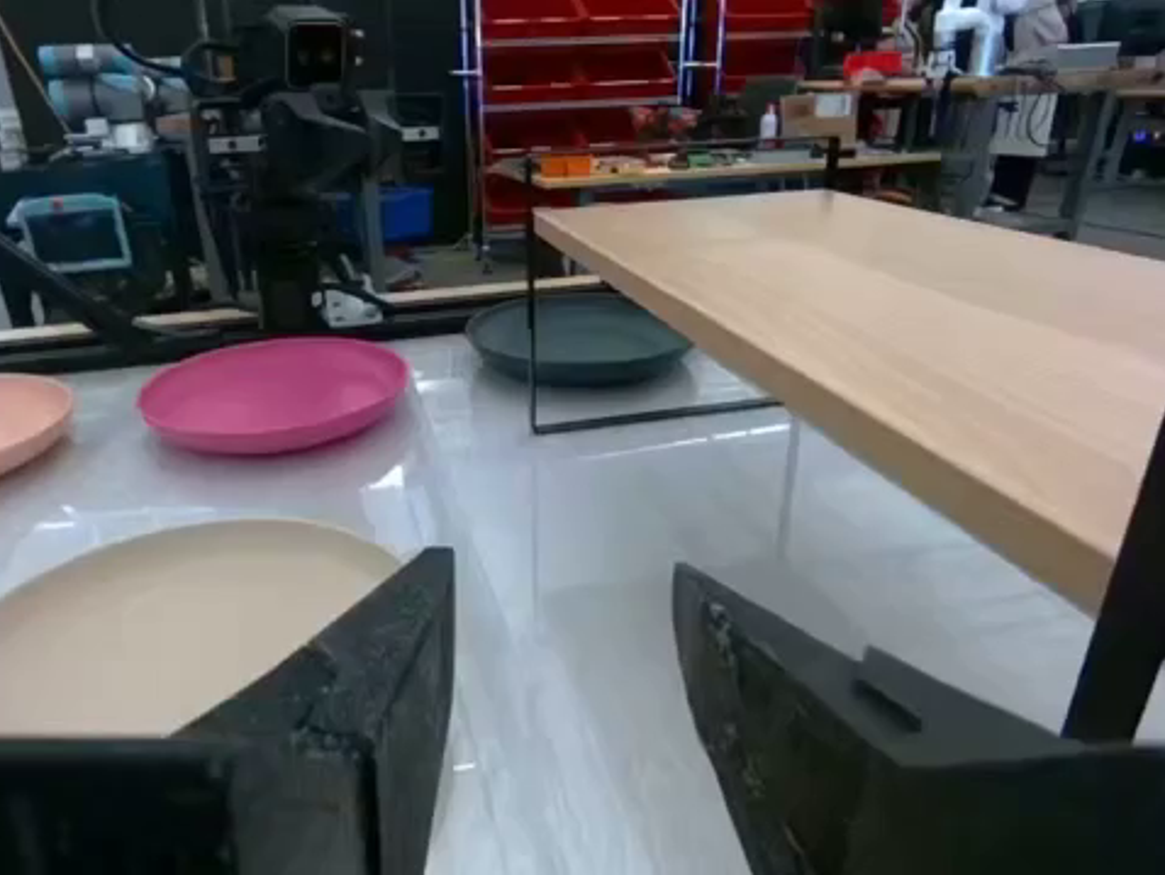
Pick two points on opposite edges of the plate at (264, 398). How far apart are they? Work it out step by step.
Physical size ≈ 18.6 cm
Edges: (139, 408), (406, 384)
Size in the image = √((406 − 139)² + (408 − 384)²) = 268 px
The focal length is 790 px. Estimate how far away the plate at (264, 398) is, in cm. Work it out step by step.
Distance = focal length × physical size ÷ size in the image = 790 × 18.6 ÷ 268 = 54.8 cm
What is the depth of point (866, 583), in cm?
37.3
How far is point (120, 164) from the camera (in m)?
2.368
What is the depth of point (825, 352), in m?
0.242
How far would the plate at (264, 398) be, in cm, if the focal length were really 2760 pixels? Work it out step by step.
Distance = focal length × physical size ÷ size in the image = 2760 × 18.6 ÷ 268 = 191.6 cm
